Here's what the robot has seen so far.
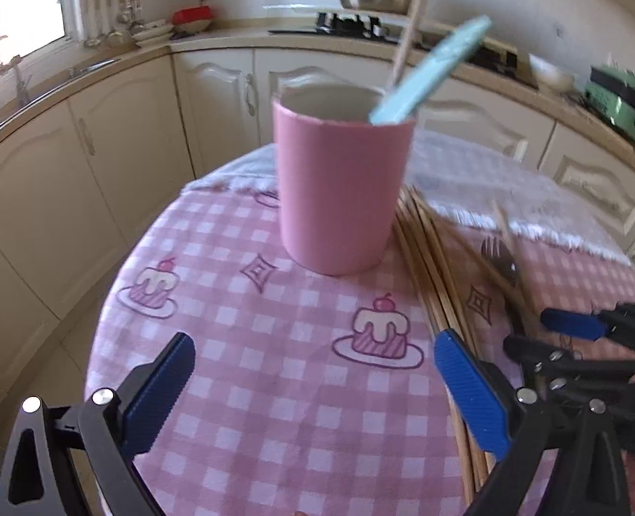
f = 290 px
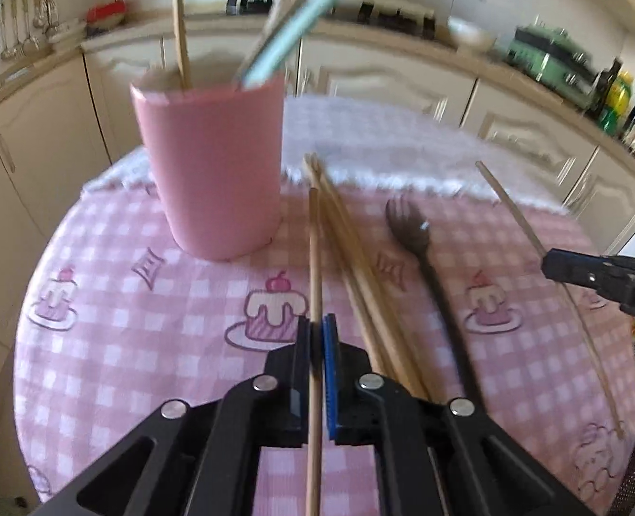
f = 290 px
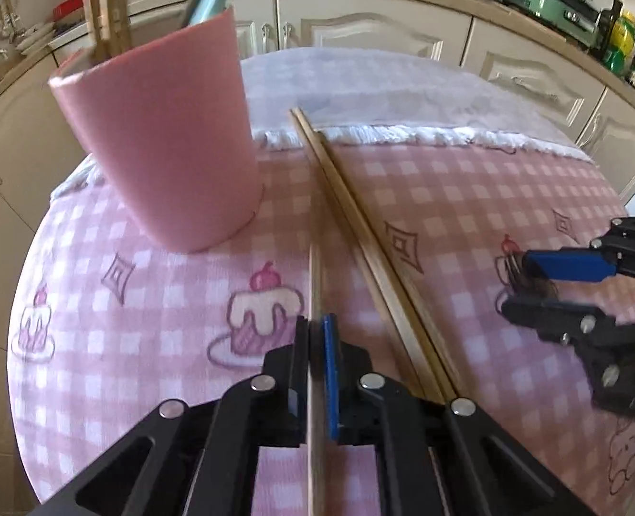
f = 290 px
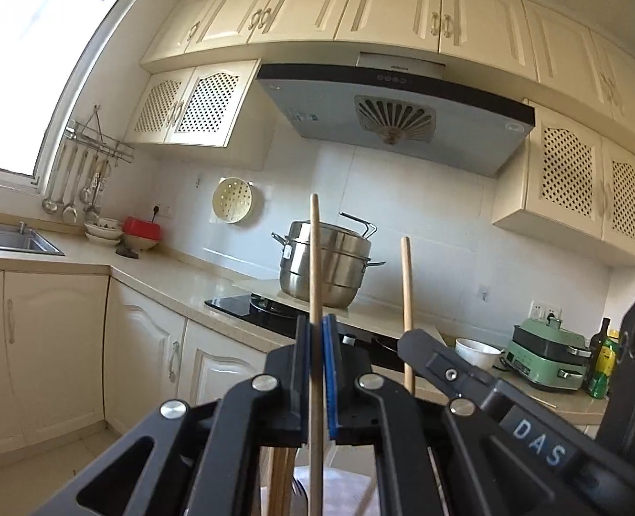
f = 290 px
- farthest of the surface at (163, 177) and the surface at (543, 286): The surface at (163, 177)
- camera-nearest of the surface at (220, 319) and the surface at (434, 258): The surface at (220, 319)
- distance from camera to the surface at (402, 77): 71.4 cm
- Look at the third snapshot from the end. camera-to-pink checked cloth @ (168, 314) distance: 15.4 cm
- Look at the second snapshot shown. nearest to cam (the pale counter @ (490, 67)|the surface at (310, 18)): The surface at (310, 18)
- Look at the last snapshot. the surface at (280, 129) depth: 136.1 cm
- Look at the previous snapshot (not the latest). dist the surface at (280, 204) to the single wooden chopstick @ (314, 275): 5.0 cm
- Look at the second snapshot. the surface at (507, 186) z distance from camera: 28.2 cm
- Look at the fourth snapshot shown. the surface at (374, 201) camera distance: 122.4 cm
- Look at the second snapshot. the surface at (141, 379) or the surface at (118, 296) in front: The surface at (141, 379)
